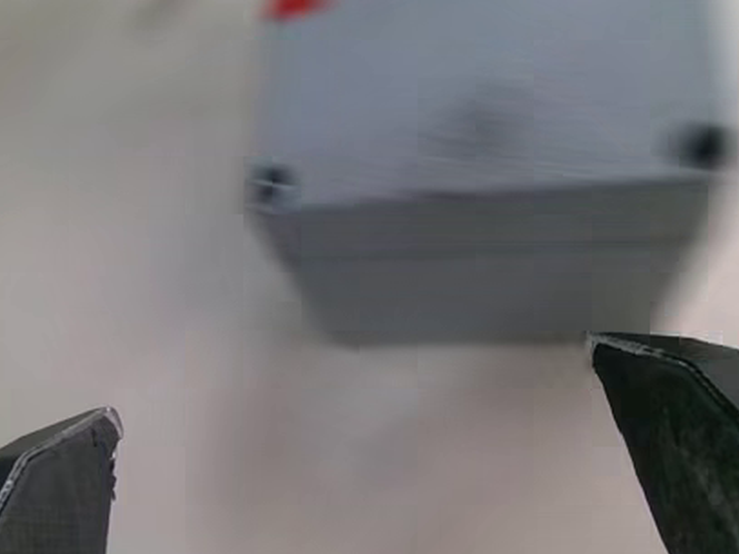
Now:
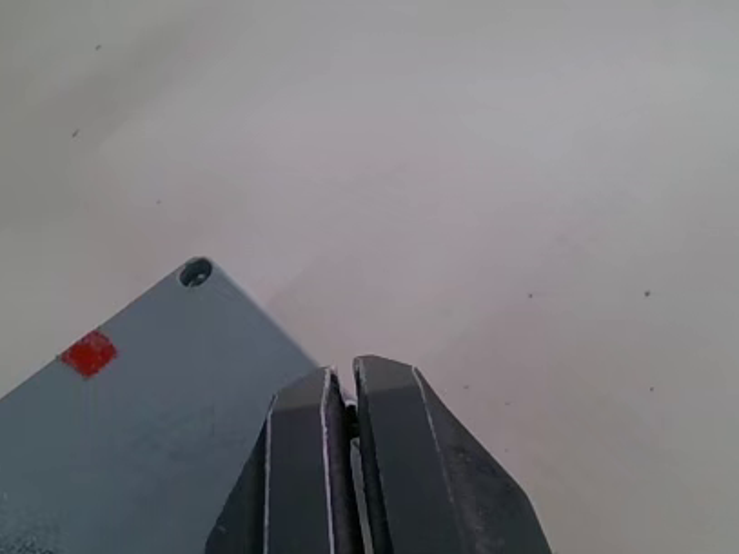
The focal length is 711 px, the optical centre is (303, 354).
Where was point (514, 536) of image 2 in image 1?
on the gripper
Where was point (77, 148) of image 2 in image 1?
out of view
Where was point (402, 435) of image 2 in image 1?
on the gripper
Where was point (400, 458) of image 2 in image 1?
on the gripper
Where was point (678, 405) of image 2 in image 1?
out of view
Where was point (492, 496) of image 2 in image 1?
on the gripper
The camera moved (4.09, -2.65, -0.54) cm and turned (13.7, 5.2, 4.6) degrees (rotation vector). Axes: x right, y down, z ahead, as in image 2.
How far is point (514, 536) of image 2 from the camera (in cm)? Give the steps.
Same point in image 1: it moves with the camera, so can't triangulate
Depth ≈ 6.5 cm
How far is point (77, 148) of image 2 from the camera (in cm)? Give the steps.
Same point in image 1: out of view, so can't triangulate
Depth ≈ 26.8 cm
